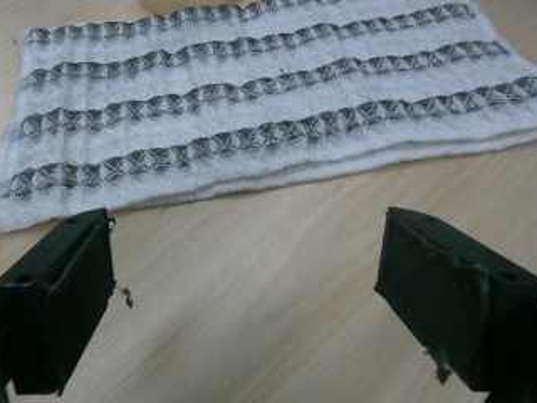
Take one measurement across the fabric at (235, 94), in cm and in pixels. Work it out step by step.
Physical span ≈ 27.7 cm
Edges: (5, 132), (514, 49)
Span in the image = sqrt((514 - 5)^2 + (132 - 49)^2) = 516 px
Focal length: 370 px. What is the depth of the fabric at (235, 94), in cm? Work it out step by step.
Distance = focal length * physical span / span in the image = 370 * 27.7 / 516 = 19.9 cm
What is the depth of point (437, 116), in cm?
17.0
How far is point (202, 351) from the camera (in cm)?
12.3
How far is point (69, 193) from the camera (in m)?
0.164
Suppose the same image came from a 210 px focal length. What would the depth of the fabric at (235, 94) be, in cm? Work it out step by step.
Distance = focal length * physical span / span in the image = 210 * 27.7 / 516 = 11.3 cm
